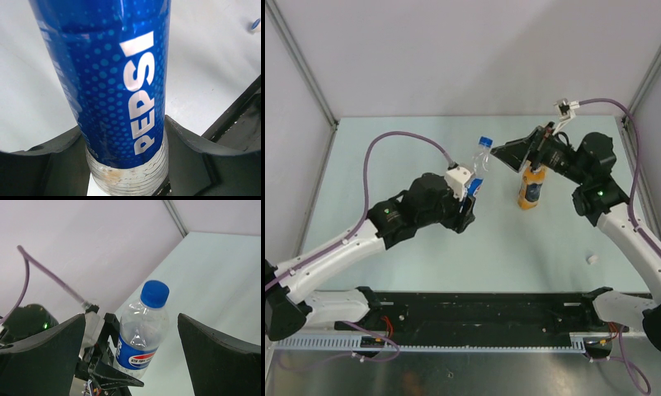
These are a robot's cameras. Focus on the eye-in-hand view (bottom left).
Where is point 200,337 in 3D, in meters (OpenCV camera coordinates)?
(0.043, 0.024, 0.099)

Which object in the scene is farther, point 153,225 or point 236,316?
point 153,225

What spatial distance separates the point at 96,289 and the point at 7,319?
1.971 feet

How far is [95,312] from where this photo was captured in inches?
9.21

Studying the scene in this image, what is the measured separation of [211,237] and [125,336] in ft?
2.283

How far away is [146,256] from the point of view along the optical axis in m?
0.877

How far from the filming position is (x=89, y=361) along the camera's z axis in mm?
241

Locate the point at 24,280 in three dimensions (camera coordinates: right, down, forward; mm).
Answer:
(-464, -78, 683)

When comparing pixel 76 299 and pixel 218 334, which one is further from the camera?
pixel 76 299

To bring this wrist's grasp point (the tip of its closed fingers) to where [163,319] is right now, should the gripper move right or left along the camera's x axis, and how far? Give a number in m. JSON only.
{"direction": "right", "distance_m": 0.041}

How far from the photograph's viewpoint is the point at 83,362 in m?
0.242

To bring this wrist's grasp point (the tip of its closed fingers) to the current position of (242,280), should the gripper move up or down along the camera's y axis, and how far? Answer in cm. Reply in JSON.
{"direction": "up", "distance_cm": 7.5}

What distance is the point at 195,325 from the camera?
0.363 ft

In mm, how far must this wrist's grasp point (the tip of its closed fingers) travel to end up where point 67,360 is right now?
64

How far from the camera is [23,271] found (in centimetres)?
66.7

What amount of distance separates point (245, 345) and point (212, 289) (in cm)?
53.7

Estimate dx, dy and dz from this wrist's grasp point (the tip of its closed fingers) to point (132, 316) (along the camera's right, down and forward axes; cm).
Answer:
(0.2, 0.6, 5.9)

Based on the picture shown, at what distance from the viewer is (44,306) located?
29.86 inches

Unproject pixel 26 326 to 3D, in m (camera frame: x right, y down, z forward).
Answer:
(-0.153, 0.040, 0.229)

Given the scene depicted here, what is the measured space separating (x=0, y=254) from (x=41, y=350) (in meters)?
0.736

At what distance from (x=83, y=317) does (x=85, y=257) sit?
0.663 meters

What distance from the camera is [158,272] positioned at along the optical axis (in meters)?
0.819

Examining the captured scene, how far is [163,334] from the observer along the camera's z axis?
0.217m

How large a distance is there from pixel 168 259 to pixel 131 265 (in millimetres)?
199

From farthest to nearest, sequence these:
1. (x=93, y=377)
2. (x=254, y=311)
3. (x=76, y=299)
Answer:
(x=76, y=299) → (x=254, y=311) → (x=93, y=377)

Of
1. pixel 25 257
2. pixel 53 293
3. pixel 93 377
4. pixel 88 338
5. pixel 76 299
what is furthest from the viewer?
pixel 76 299

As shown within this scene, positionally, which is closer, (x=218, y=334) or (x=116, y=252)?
(x=218, y=334)
